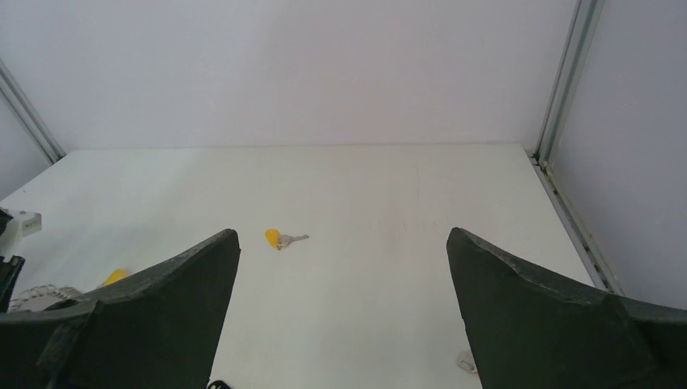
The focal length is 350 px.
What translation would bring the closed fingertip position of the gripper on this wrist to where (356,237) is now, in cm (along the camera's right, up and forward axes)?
(1.8, -4.9, 40.3)

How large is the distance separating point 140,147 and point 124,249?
1.210 ft

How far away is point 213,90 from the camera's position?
2.422 ft

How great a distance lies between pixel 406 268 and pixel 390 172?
24.0cm

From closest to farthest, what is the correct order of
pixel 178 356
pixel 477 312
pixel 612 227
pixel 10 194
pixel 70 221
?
pixel 178 356
pixel 477 312
pixel 612 227
pixel 70 221
pixel 10 194

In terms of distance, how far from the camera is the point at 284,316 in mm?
451

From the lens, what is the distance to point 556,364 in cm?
7.4

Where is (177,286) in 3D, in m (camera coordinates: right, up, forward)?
(-0.046, -0.025, 0.094)

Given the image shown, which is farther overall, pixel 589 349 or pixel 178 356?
pixel 178 356

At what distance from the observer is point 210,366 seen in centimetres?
11.7

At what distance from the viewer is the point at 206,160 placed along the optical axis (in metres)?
0.784

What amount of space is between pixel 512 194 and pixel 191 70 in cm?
67.1

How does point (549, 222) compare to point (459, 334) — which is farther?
point (549, 222)

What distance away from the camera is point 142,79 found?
2.434 feet

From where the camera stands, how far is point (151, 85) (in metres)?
0.748

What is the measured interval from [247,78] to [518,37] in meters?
0.520

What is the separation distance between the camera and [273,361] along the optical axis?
0.404 m

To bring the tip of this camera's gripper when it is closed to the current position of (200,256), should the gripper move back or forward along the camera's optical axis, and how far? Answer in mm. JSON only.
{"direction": "back", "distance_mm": 40}

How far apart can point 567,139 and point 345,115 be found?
428 millimetres

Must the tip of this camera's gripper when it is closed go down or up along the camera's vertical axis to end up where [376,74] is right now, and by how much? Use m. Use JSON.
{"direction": "up", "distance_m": 0.253}

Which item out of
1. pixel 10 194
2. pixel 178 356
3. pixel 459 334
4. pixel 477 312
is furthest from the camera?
pixel 10 194

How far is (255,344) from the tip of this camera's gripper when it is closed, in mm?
338

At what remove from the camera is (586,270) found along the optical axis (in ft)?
1.508

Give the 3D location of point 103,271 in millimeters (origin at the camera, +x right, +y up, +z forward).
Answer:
(-382, -121, 541)

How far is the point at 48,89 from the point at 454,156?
0.915 meters

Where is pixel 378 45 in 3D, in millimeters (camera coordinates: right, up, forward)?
(59, 278, 647)

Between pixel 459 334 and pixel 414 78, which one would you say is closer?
pixel 459 334
